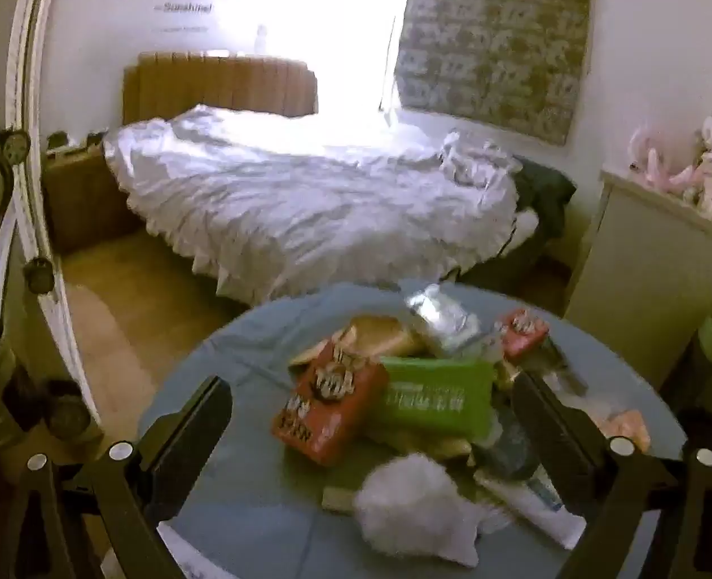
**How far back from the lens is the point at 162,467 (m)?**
0.07m

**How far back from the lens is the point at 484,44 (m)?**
1.62m

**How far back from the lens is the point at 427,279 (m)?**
0.76m

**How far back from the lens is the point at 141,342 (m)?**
1.07m

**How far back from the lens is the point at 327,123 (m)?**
2.43m

